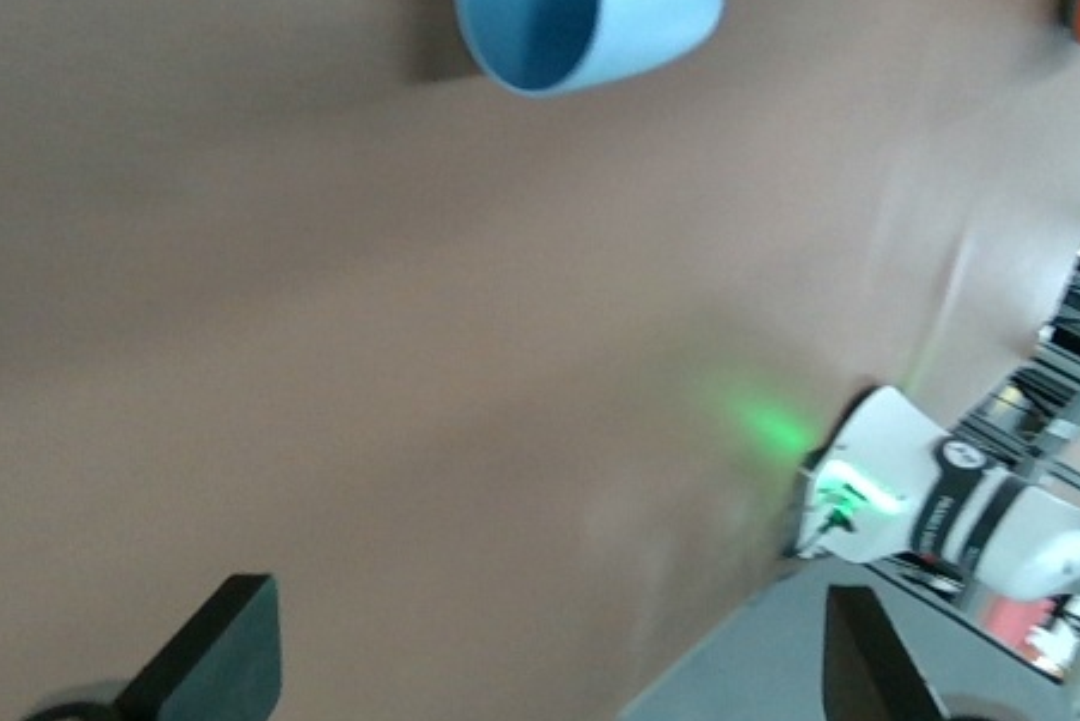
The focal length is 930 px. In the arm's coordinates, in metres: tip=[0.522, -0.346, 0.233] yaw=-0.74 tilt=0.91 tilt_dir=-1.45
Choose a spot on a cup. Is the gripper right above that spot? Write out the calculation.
Cup: at (547, 27)
Where the gripper would land: (72, 183)
Gap right in the image ≈ 0.191 m
Gap up in the image ≈ 0.003 m
Image right, in the arm's axes = (cos(yaw), sin(yaw)) = (cos(-0.74), sin(-0.74)) = (0.738, -0.674)
Image up, in the arm's axes = (-sin(yaw), cos(yaw)) = (0.674, 0.738)
Move = gap right × image right + gap up × image up = 0.191 × (0.738, -0.674) + 0.003 × (0.674, 0.738) = (0.143, -0.127) m
New position = tip + move = (0.522, -0.346) + (0.143, -0.127) = (0.665, -0.473) m
Length of the move = √(0.143² + (-0.127)²) = 0.191 m
Lined up (within 0.02 m)? 0.191 ≥ 0.02, so no
